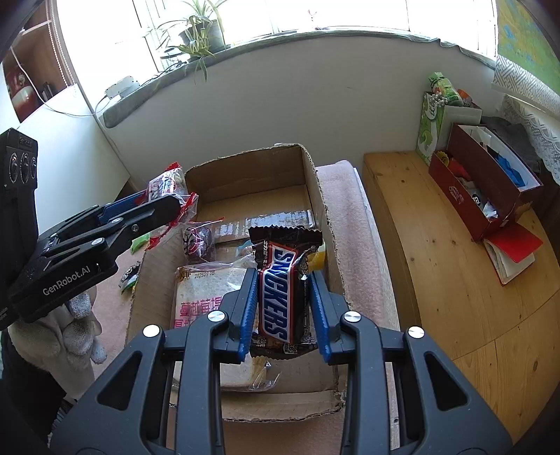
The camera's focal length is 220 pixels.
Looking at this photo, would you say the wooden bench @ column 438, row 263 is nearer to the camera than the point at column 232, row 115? Yep.
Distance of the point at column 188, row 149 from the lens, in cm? 69.1
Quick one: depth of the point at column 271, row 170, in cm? 27.2
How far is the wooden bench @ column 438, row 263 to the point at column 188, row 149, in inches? 33.0
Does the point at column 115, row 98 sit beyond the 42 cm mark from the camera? Yep.
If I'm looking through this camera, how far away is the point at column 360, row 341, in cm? 6.3
